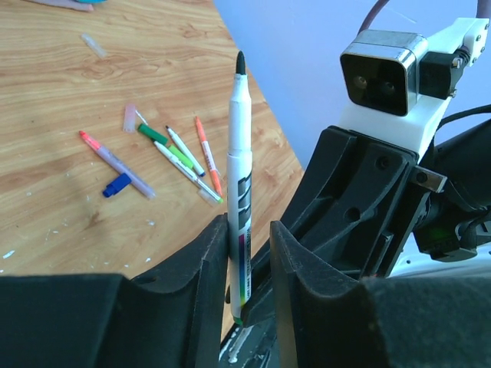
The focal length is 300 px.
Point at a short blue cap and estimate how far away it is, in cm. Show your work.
Location: (117, 185)
Edge pixels: (104, 196), (128, 176)
Size in the image = √((128 - 104)² + (196 - 176)²) = 31 px
Actual size ≈ 3.4 cm
Depth = focal length · actual size / size in the image = 300 · 3.4 / 31 = 32.9 cm
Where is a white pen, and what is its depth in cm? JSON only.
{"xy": [238, 192], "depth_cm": 11.7}
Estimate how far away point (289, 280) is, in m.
0.076
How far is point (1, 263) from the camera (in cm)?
23.1
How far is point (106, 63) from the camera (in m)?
0.380
